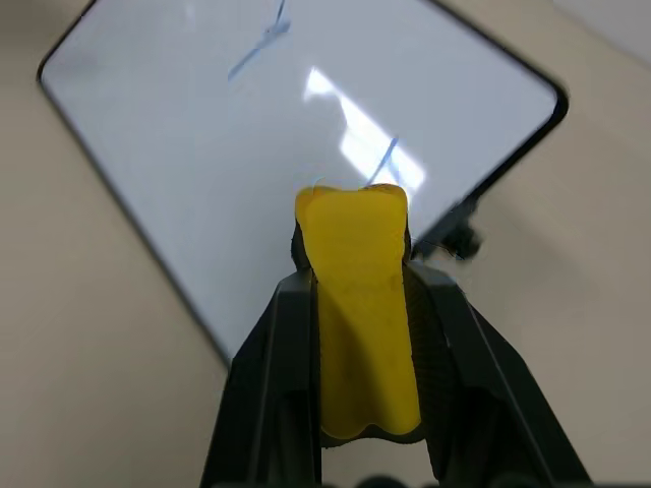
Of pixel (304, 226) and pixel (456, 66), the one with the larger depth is pixel (456, 66).
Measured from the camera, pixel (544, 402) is six centimetres away.
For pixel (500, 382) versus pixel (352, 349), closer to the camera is pixel (500, 382).
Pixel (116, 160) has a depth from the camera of twenty-four centimetres.
